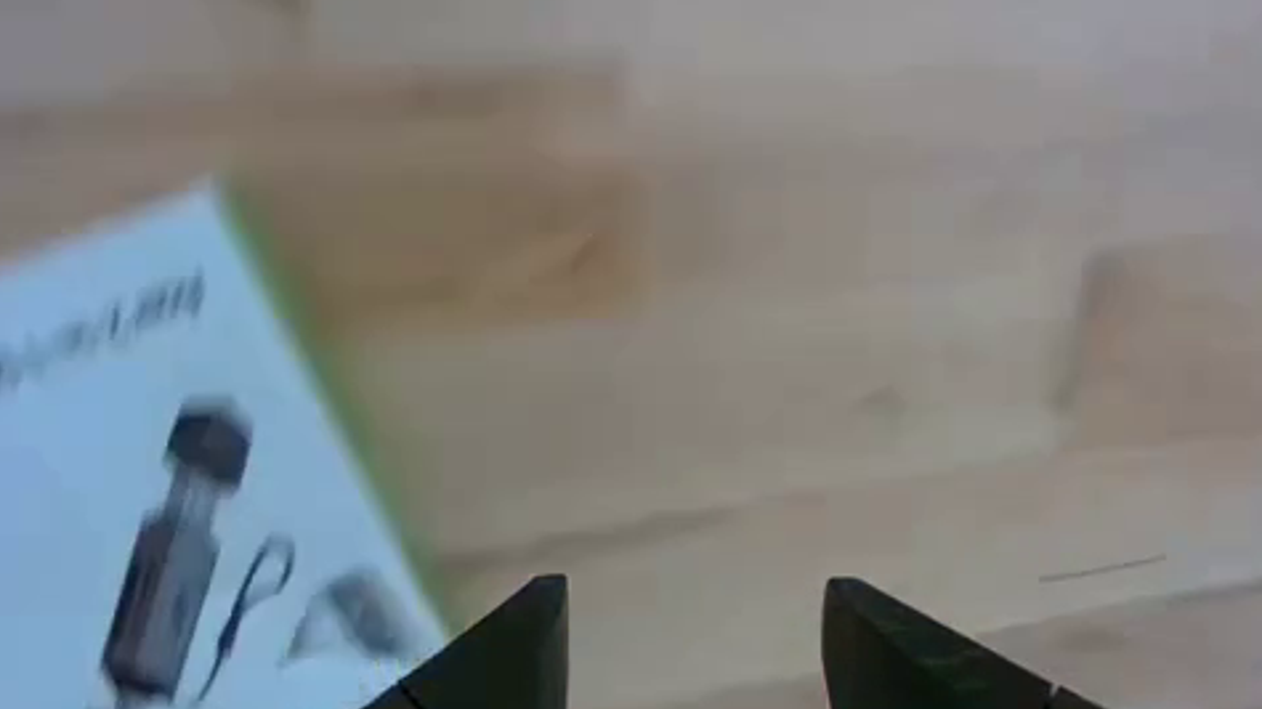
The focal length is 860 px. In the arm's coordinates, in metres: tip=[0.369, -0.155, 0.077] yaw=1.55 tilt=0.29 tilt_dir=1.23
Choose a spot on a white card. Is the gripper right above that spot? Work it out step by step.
White card: at (57, 511)
Going straight down, the gripper lands at: (584, 432)
Offset right in the picture ≈ -0.093 m
Offset up in the picture ≈ -0.005 m
Picture right, in the arm's axes = (cos(yaw), sin(yaw)) = (cos(1.55), sin(1.55)) = (0.021, 1.000)
Picture up, in the arm's axes = (-sin(yaw), cos(yaw)) = (-1.000, 0.021)
Move = offset right × picture right + offset up × picture up = -0.093 × (0.021, 1.000) + (-0.005) × (-1.000, 0.021) = (0.003, -0.093) m
Goal = tip + move = (0.369, -0.155) + (0.003, -0.093) = (0.372, -0.248) m
Distance to move = √(0.003² + (-0.093)²) = 0.093 m
Lined up (within 0.02 m)? 0.093 ≥ 0.02, so no
